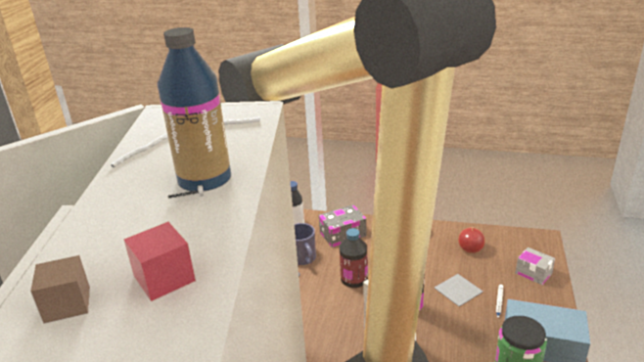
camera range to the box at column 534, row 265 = 1.4 metres
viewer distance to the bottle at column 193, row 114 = 0.6 metres
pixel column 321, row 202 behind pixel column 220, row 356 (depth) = 2.4 metres
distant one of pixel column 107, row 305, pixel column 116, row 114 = Pixel column 116, row 114
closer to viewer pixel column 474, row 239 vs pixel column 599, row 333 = Pixel column 474, row 239
